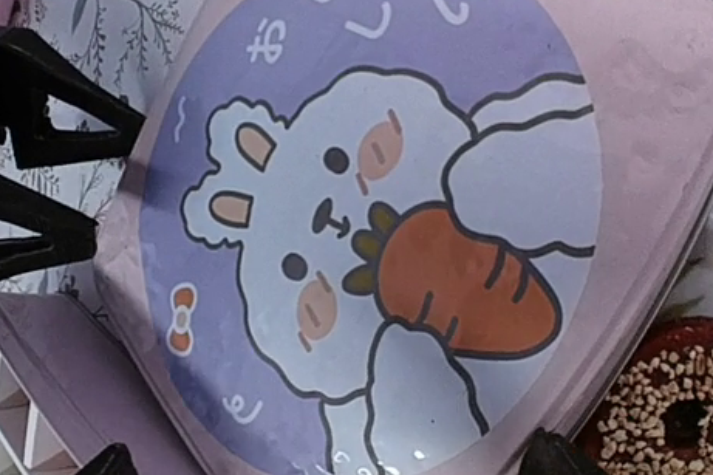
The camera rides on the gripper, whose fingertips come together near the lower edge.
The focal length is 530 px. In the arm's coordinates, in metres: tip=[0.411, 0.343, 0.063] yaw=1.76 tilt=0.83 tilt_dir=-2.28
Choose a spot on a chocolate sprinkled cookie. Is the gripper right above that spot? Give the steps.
Chocolate sprinkled cookie: at (690, 410)
Spot straight below the gripper: (398, 439)
Gap right in the picture ≈ 0.066 m
Gap up in the picture ≈ 0.006 m
Picture right, in the arm's axes = (cos(yaw), sin(yaw)) = (cos(1.76), sin(1.76)) = (-0.188, 0.982)
Picture up, in the arm's axes = (-sin(yaw), cos(yaw)) = (-0.982, -0.188)
Move = gap right × picture right + gap up × picture up = 0.066 × (-0.188, 0.982) + 0.006 × (-0.982, -0.188) = (-0.018, 0.064) m
Goal = tip + move = (0.411, 0.343) + (-0.018, 0.064) = (0.393, 0.407) m
Distance to move = √((-0.018)² + 0.064²) = 0.066 m
Lined up (within 0.02 m)? 0.066 ≥ 0.02, so no
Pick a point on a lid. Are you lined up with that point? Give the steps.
Lid: at (449, 143)
Spot straight below the gripper: (398, 439)
Gap right in the picture ≈ 0.014 m
Gap up in the picture ≈ 0.070 m
Picture right, in the arm's axes = (cos(yaw), sin(yaw)) = (cos(1.76), sin(1.76)) = (-0.188, 0.982)
Picture up, in the arm's axes = (-sin(yaw), cos(yaw)) = (-0.982, -0.188)
Move = gap right × picture right + gap up × picture up = 0.014 × (-0.188, 0.982) + 0.070 × (-0.982, -0.188) = (-0.071, 0.001) m
Goal = tip + move = (0.411, 0.343) + (-0.071, 0.001) = (0.340, 0.344) m
Distance to move = √((-0.071)² + 0.001²) = 0.071 m
Lined up (within 0.02 m)? 0.071 ≥ 0.02, so no
